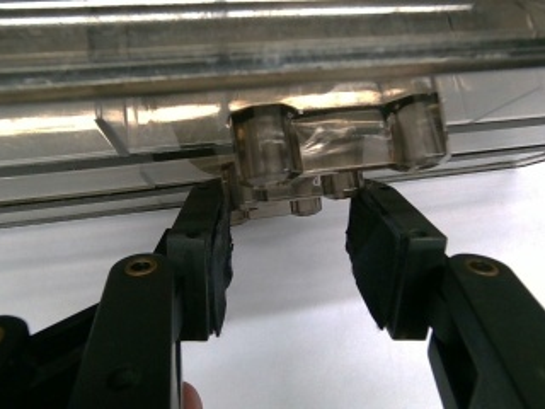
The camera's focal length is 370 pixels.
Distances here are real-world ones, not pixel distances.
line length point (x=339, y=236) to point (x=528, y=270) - 8.7 cm.
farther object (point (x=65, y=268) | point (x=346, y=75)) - Point (x=65, y=268).
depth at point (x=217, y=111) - 4.9 cm.
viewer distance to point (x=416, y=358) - 14.8 cm.
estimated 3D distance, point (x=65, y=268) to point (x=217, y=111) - 10.9 cm.
